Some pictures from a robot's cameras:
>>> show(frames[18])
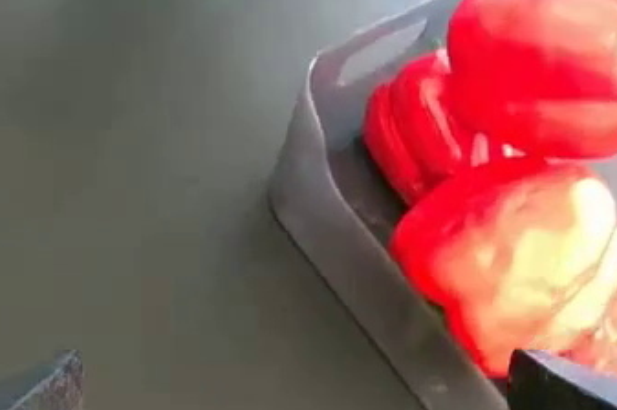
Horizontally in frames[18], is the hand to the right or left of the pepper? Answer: left
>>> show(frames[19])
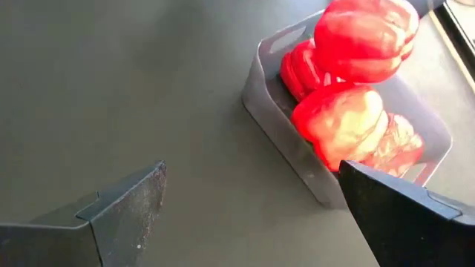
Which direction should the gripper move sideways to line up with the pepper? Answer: right
